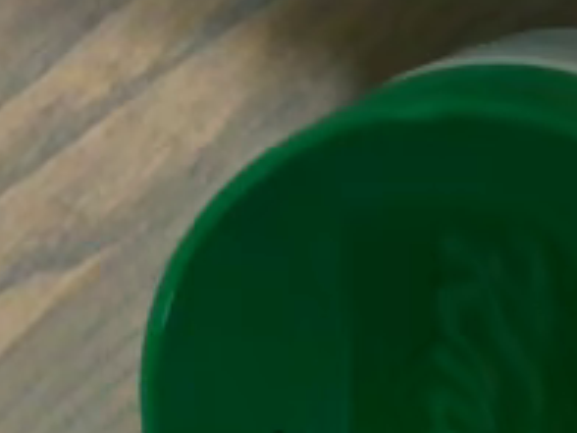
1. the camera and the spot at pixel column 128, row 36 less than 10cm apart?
No
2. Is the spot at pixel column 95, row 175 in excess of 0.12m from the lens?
Yes
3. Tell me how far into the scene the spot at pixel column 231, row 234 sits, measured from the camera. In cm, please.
8.6cm
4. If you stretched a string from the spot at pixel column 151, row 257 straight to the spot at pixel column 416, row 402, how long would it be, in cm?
11.8cm
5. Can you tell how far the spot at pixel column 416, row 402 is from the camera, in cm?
8.4cm
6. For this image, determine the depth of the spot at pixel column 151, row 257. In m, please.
0.196m
